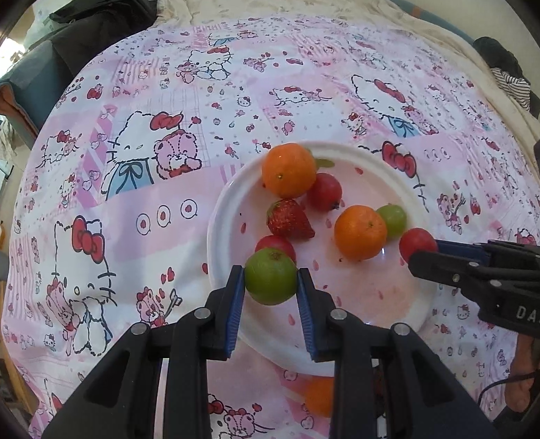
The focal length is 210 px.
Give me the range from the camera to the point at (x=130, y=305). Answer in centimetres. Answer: I'd say 14.2 centimetres.
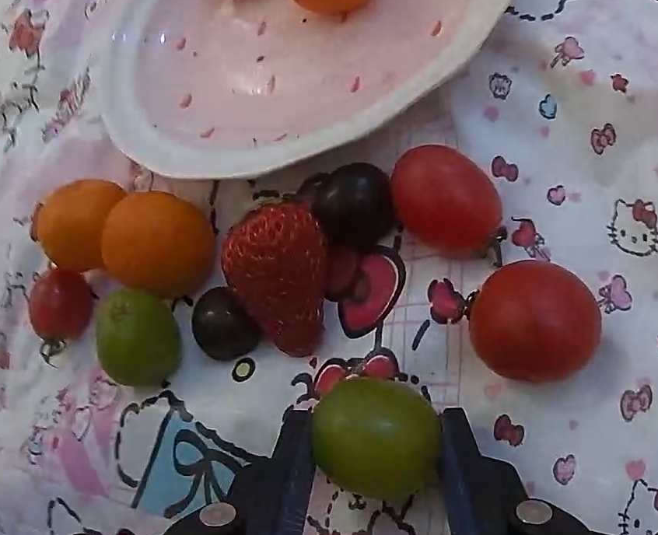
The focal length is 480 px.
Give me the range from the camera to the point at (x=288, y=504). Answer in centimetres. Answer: I'd say 8.1 centimetres.
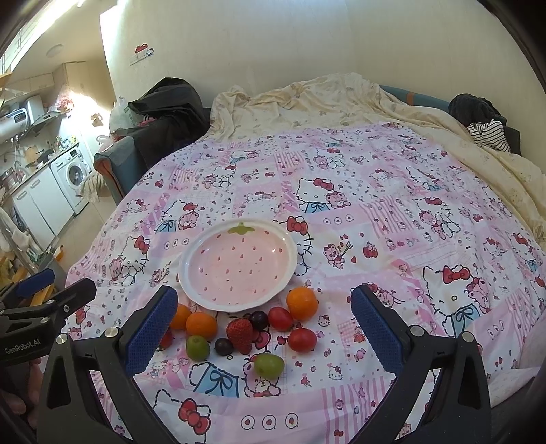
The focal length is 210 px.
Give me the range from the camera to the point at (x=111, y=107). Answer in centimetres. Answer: I'd say 221.3 centimetres.
